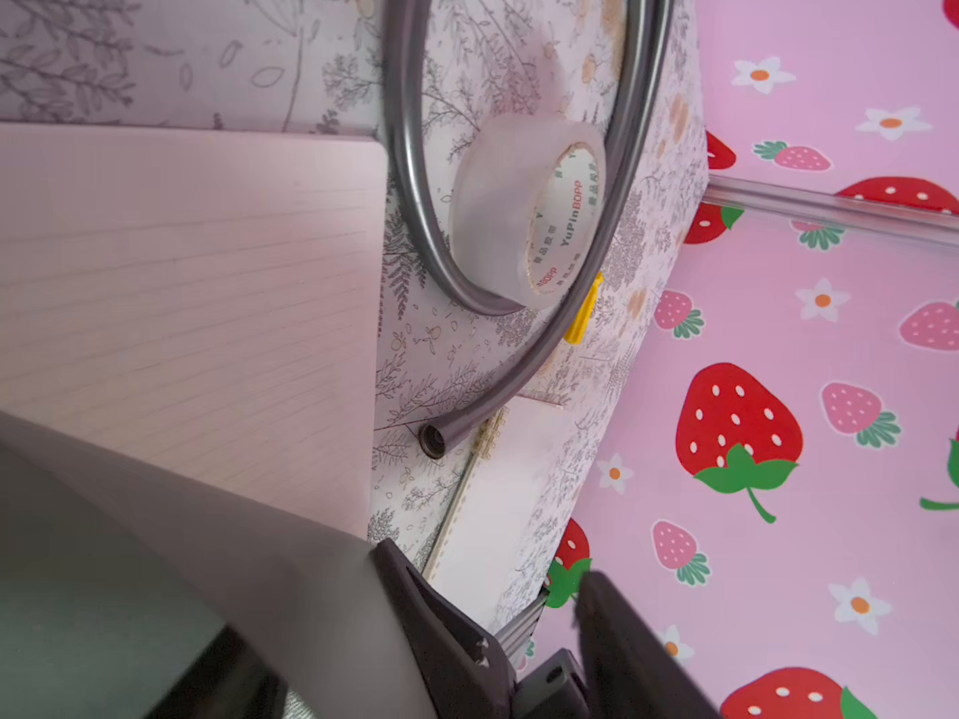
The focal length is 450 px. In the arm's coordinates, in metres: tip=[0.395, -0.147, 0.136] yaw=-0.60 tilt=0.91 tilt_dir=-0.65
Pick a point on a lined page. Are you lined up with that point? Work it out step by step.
Lined page: at (95, 272)
Going straight down, the gripper lands at: (180, 373)
Offset right in the image ≈ -0.012 m
Offset up in the image ≈ 0.040 m
Image right, in the arm's axes = (cos(yaw), sin(yaw)) = (cos(-0.60), sin(-0.60)) = (0.825, -0.565)
Image up, in the arm's axes = (-sin(yaw), cos(yaw)) = (0.565, 0.825)
Move = offset right · image right + offset up · image up = -0.012 · (0.825, -0.565) + 0.040 · (0.565, 0.825) = (0.013, 0.040) m
New position = tip + move = (0.395, -0.147) + (0.013, 0.040) = (0.408, -0.107) m
Distance to move = √(0.013² + 0.040²) = 0.042 m
Lined up (within 0.02 m)? 0.042 ≥ 0.02, so no
